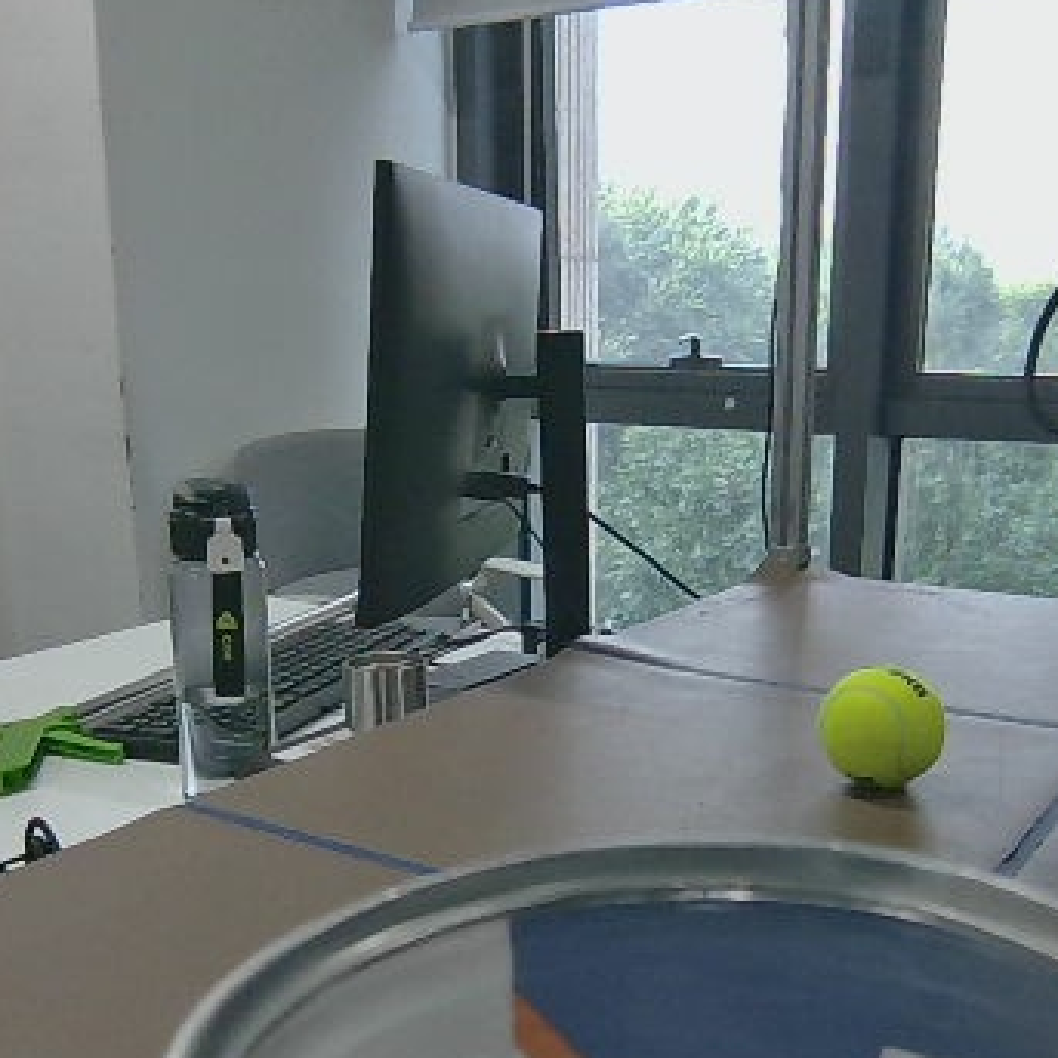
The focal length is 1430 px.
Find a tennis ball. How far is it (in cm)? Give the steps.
Location: (880, 720)
Opposite edges: (818, 727), (942, 727)
Span in pixels = 942 − 818 = 124 px
Actual span ≈ 6.5 cm
Distance = focal length × actual span ÷ span in pixels = 1430 × 6.5 ÷ 124 = 75.0 cm
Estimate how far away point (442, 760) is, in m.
0.841
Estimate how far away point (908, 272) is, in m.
2.658
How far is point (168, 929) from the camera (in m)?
0.615
